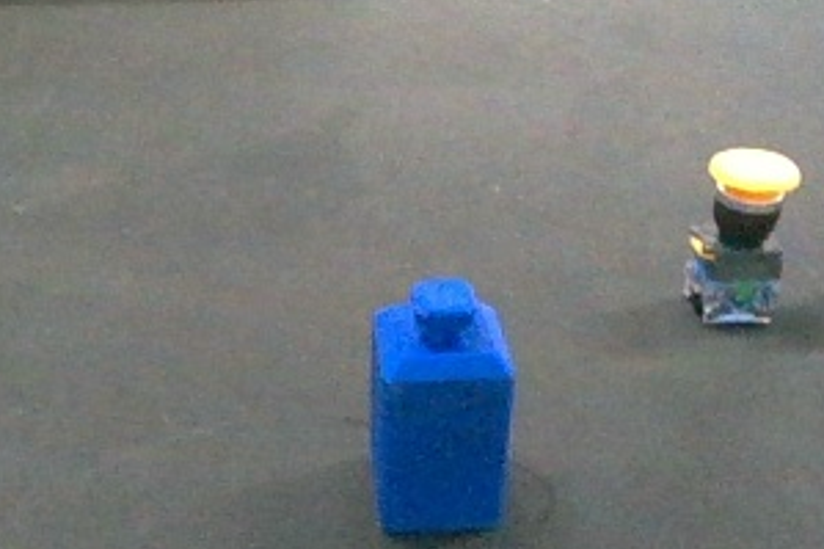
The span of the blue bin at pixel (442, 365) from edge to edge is 4.7 cm.
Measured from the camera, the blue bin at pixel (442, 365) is 38.1 cm away.
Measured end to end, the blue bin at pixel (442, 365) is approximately 9.4 cm.
